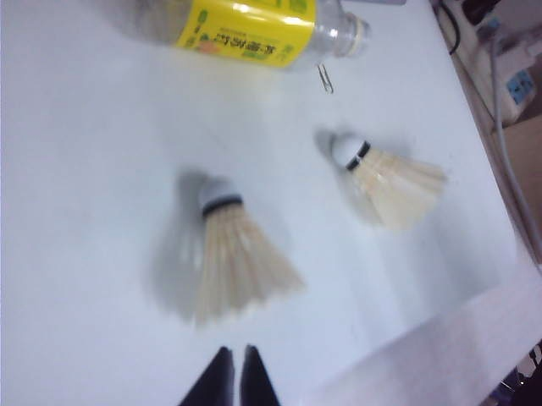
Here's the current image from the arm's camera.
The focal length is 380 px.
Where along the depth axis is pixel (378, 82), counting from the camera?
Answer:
around 36.0 cm
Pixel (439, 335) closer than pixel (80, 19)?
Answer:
no
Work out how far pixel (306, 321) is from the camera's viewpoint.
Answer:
around 27.0 cm
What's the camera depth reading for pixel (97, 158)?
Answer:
around 22.1 cm
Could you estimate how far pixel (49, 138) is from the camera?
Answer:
around 21.1 cm
